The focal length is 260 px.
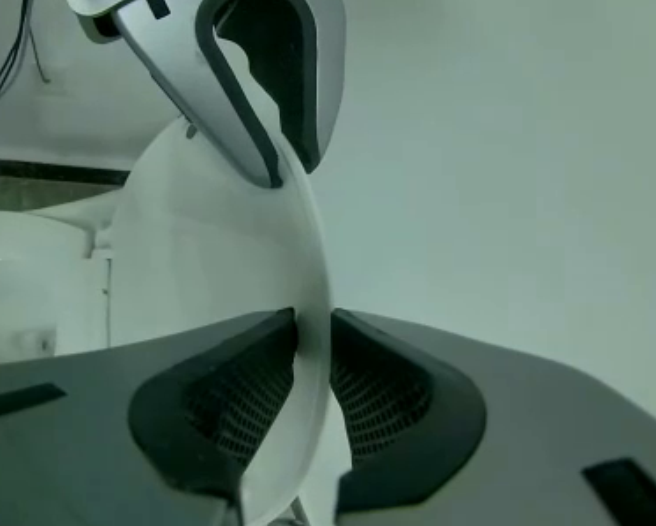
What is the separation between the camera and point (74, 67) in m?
0.331

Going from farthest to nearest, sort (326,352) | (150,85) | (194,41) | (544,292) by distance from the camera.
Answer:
1. (150,85)
2. (544,292)
3. (326,352)
4. (194,41)

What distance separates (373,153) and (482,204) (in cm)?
18.7

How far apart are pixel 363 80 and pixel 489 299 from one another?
39.9 cm

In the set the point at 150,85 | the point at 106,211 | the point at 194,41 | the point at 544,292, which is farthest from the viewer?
the point at 150,85

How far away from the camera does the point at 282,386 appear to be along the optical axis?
0.377 feet

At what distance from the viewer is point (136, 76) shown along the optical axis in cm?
42.0

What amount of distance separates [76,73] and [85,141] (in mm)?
238

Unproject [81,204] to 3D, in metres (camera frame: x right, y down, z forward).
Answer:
(-0.400, -0.067, 0.329)

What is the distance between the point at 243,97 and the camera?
9.3cm

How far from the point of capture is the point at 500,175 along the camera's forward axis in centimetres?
28.8

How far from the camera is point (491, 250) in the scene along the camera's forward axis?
0.314 m

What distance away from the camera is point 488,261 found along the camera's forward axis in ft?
1.047

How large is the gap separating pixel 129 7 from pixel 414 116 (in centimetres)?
38.9

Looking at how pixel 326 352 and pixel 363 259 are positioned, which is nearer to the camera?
pixel 326 352

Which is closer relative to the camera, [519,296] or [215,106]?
[215,106]

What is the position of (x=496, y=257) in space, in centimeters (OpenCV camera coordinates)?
(21.0, 0.3, 31.0)

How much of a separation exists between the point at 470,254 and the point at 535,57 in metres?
0.266

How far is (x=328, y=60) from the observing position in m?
0.099

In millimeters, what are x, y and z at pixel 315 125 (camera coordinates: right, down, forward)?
(-5, -63, 112)

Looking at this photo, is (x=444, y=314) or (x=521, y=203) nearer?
(x=521, y=203)

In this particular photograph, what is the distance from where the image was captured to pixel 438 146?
0.339 m
